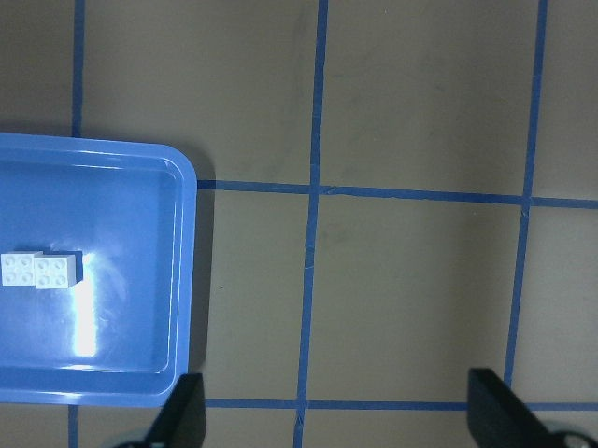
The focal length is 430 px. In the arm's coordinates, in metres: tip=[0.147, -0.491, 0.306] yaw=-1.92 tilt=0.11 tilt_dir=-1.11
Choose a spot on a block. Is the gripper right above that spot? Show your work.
Block: pixel (17, 263)
Going straight down, the gripper lands at: (291, 268)
Offset right in the picture ~ -0.273 m
Offset up in the picture ~ 0.017 m
Picture right, in the arm's axes = (cos(yaw), sin(yaw)) = (cos(-1.92), sin(-1.92)) = (-0.342, -0.940)
Picture up, in the arm's axes = (-sin(yaw), cos(yaw)) = (0.940, -0.342)
Move = offset right * picture right + offset up * picture up = -0.273 * (-0.342, -0.940) + 0.017 * (0.940, -0.342) = (0.109, 0.251) m
Goal = tip + move = (0.147, -0.491) + (0.109, 0.251) = (0.256, -0.240) m
Distance to move = sqrt(0.109**2 + 0.251**2) = 0.274 m
Lined up (within 0.02 m)? 0.274 >= 0.02, so no
